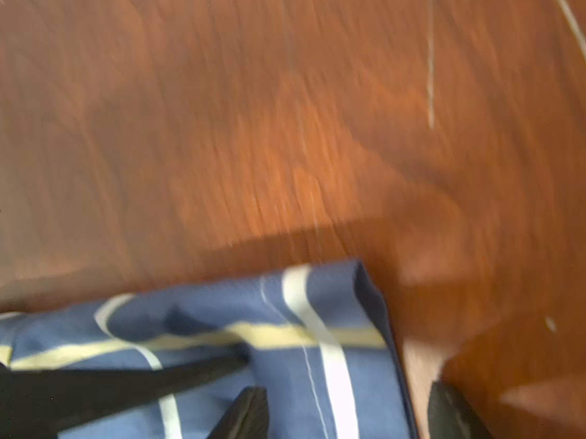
[request] Ranking the surface at 173,73 and the surface at 387,240 by distance from the camera, which comes out farther? Tell me briefly.
[reply] I think the surface at 173,73.
[request] Which is further into the scene, the surface at 9,4 or the surface at 143,115? Tell me briefly.
[reply] It would be the surface at 9,4.
[request] What's the distance between the surface at 422,128 and the surface at 9,4? Tell me briefly.
[reply] Approximately 0.221 m.
